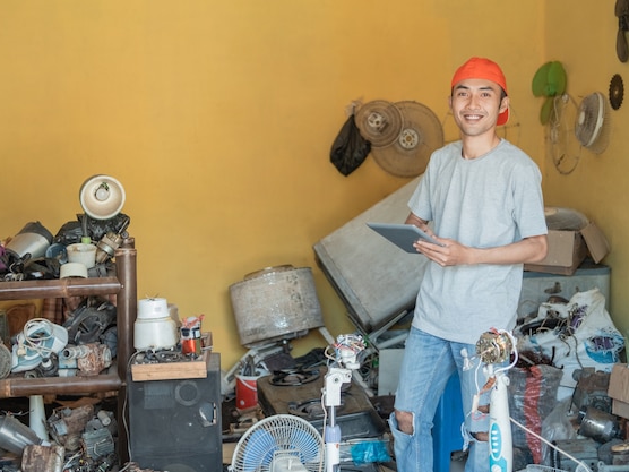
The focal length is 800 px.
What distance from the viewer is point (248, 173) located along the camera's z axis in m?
5.86

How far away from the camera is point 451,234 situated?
121 inches

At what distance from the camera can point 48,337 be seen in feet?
12.4

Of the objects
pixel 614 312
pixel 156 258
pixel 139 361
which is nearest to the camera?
pixel 139 361

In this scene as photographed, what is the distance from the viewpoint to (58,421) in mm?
4114

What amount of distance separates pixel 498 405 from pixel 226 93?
3.95 metres

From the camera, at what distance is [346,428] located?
383 centimetres

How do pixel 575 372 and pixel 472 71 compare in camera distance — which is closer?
pixel 472 71

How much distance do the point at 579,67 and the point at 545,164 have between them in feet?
2.75

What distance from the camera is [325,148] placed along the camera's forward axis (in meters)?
5.94

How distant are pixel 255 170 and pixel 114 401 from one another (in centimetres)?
207

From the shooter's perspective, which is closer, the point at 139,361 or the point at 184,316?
the point at 139,361

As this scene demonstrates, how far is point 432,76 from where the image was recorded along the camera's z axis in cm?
598

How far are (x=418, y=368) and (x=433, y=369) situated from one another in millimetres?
60

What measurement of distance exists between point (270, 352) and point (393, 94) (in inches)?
82.6

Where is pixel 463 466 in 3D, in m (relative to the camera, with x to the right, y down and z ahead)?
(0.74, 1.15, 4.00)

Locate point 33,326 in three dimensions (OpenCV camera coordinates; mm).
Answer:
(-1340, 431, 3793)

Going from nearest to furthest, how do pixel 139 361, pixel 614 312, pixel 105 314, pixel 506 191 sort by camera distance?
pixel 506 191 < pixel 139 361 < pixel 105 314 < pixel 614 312

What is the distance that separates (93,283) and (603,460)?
2502 millimetres

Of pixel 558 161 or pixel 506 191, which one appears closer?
pixel 506 191

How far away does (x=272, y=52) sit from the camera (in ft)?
19.1

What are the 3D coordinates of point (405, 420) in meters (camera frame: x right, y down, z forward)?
(0.35, 0.71, 3.08)

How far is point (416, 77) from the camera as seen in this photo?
5.97m
